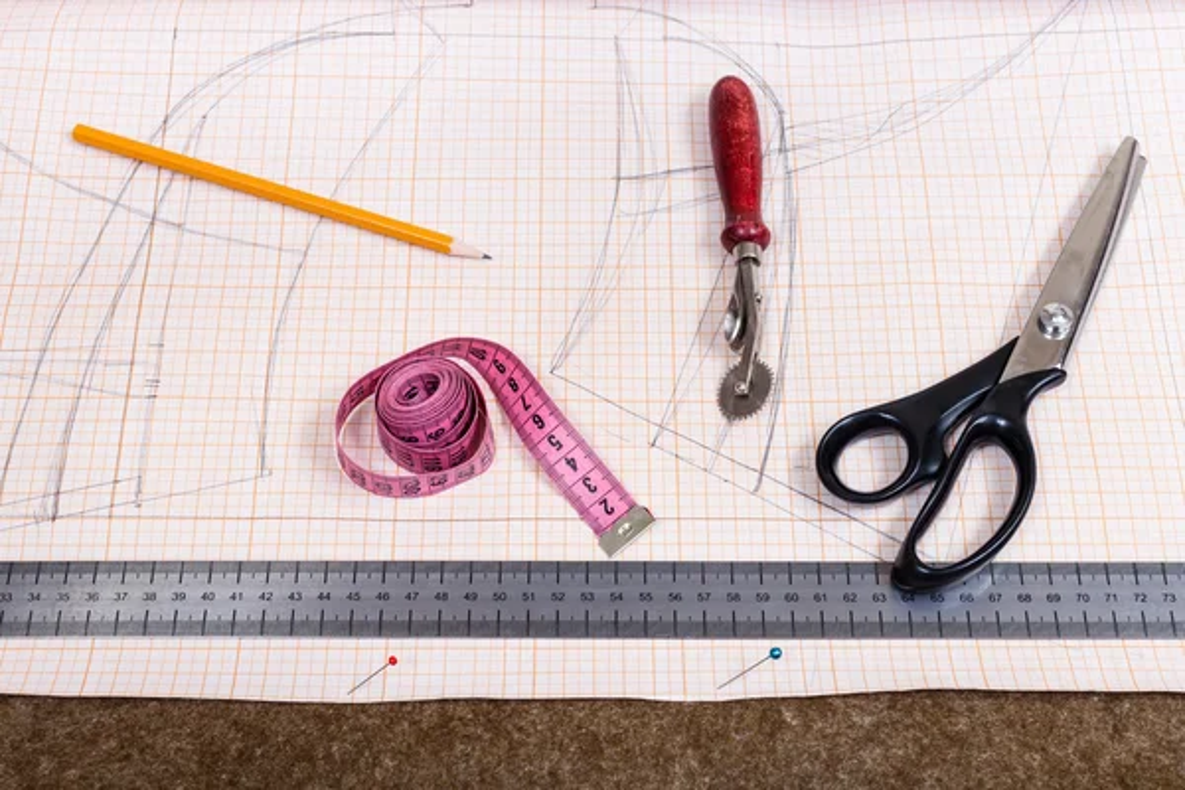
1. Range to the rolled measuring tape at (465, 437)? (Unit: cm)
About 51.5cm.
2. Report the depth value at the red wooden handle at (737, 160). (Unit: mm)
About 548mm.
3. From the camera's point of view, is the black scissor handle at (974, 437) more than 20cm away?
Yes.
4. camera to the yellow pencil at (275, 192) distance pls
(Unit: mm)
About 568mm.
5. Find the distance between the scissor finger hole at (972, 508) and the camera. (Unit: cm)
About 52.2cm.
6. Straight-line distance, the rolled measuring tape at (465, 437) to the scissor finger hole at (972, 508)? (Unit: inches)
About 7.4in.
